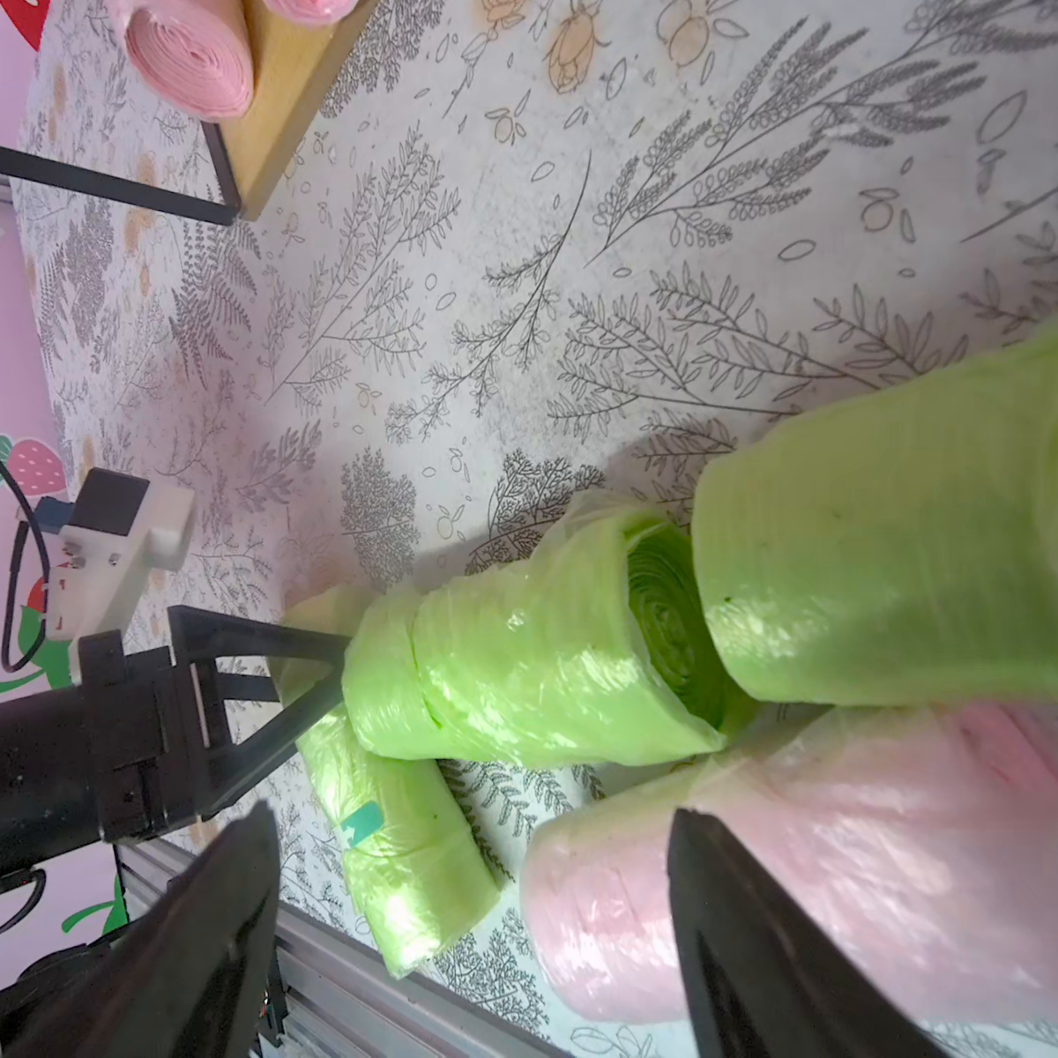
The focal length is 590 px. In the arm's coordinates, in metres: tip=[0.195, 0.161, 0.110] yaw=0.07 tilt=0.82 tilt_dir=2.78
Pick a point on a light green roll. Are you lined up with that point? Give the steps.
Light green roll: at (551, 663)
Spot straight below the gripper: (650, 724)
Error right in the picture: about -0.024 m
Error up in the picture: about 0.009 m
Picture right, in the arm's axes = (cos(yaw), sin(yaw)) = (cos(0.07), sin(0.07)) = (0.998, 0.070)
Picture up, in the arm's axes = (-sin(yaw), cos(yaw)) = (-0.070, 0.998)
Move = error right * picture right + error up * picture up = -0.024 * (0.998, 0.070) + 0.009 * (-0.070, 0.998) = (-0.025, 0.007) m
Target = tip + move = (0.195, 0.161) + (-0.025, 0.007) = (0.170, 0.168) m
Distance to move = sqrt((-0.025)^2 + 0.007^2) = 0.026 m
Lined up (within 0.02 m)? 0.026 >= 0.02, so no
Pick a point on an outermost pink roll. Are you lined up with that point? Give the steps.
Outermost pink roll: at (187, 38)
Spot straight below the gripper: (650, 724)
Error right in the picture: about -0.227 m
Error up in the picture: about 0.218 m
Picture right, in the arm's axes = (cos(yaw), sin(yaw)) = (cos(0.07), sin(0.07)) = (0.998, 0.070)
Picture up, in the arm's axes = (-sin(yaw), cos(yaw)) = (-0.070, 0.998)
Move = error right * picture right + error up * picture up = -0.227 * (0.998, 0.070) + 0.218 * (-0.070, 0.998) = (-0.242, 0.202) m
Target = tip + move = (0.195, 0.161) + (-0.242, 0.202) = (-0.047, 0.363) m
Distance to move = sqrt((-0.242)^2 + 0.202^2) = 0.315 m
Lined up (within 0.02 m)? 0.315 >= 0.02, so no
